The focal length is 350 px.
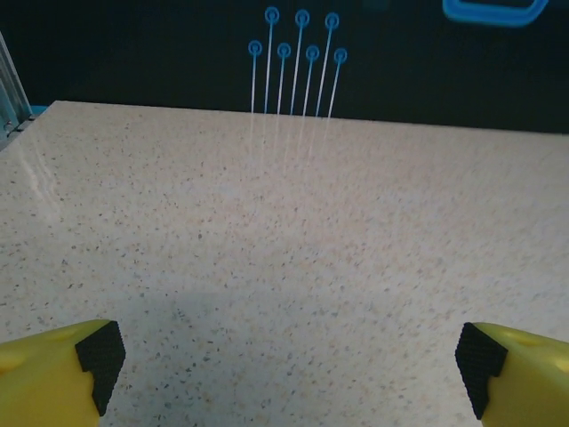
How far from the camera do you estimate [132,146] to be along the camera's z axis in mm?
396

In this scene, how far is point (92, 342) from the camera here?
8.1 centimetres

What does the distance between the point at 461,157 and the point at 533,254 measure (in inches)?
6.73

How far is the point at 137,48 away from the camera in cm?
43.1

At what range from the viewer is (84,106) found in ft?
1.494

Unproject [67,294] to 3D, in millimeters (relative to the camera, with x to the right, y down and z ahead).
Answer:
(-154, 58, 244)

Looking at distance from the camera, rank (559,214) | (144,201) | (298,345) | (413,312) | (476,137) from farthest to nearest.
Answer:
(476,137)
(559,214)
(144,201)
(413,312)
(298,345)

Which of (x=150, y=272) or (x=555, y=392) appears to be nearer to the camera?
(x=555, y=392)

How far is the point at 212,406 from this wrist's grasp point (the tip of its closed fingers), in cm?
13.8

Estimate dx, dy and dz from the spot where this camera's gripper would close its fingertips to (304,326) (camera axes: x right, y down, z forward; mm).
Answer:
(13, 46, 151)

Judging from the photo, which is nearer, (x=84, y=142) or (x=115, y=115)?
(x=84, y=142)

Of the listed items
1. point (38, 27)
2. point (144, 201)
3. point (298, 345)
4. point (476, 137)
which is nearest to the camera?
point (298, 345)

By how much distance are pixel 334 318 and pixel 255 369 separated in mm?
68

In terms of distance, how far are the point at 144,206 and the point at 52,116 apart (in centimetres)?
22.4

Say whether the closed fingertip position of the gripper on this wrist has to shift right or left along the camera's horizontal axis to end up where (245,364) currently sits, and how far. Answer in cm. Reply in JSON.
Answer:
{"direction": "left", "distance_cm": 2.6}

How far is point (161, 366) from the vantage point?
213 millimetres

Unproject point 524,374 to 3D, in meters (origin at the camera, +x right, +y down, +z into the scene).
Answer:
(0.050, 0.033, 0.071)

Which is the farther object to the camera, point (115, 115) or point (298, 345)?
point (115, 115)

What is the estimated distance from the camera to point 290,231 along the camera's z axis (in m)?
0.314

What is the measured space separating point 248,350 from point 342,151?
11.09 inches

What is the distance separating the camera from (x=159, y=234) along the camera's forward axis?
0.297 meters

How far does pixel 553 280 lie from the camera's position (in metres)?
0.301

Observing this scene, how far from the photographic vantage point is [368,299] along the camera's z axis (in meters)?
0.266

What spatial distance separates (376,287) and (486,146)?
0.334 meters

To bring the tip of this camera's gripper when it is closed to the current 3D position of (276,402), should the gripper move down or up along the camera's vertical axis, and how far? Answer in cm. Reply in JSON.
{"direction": "down", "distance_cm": 7.8}

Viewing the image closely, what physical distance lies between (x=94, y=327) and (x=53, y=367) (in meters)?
0.014

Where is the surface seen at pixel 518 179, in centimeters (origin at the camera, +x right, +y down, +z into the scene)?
(29.1, -4.2, 42.5)
